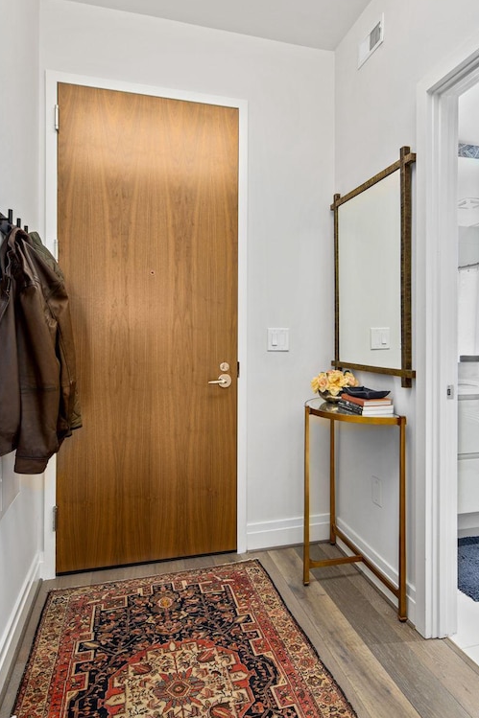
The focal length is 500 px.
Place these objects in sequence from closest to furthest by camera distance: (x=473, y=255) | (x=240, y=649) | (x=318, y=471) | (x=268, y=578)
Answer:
(x=240, y=649)
(x=268, y=578)
(x=318, y=471)
(x=473, y=255)

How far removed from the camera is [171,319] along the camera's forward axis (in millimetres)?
2569

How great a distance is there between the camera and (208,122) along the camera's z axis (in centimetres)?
262

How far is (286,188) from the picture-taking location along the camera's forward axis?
2.75 metres

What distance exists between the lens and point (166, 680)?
1.67 meters

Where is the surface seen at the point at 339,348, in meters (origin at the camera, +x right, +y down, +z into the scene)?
(0.56, -0.06, 2.74)

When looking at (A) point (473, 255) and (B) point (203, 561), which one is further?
(A) point (473, 255)

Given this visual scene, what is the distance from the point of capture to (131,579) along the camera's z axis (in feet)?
7.83

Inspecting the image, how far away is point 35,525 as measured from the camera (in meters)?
2.39

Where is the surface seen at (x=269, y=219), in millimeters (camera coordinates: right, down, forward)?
(165, -763, 2714)

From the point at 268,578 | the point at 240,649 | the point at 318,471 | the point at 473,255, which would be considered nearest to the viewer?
the point at 240,649

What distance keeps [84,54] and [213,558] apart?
8.55 feet

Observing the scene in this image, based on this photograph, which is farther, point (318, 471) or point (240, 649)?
point (318, 471)

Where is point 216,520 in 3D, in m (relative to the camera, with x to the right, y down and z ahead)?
(-0.12, 0.86, 2.65)

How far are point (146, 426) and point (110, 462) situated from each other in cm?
25

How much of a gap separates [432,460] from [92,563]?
5.62 feet

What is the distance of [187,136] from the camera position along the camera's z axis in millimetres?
2591

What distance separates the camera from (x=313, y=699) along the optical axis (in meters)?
1.56

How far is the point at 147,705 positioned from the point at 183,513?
107cm

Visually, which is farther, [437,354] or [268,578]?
[268,578]

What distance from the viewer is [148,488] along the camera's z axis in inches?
100

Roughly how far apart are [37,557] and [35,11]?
252cm

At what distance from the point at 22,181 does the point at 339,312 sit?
1.65 meters
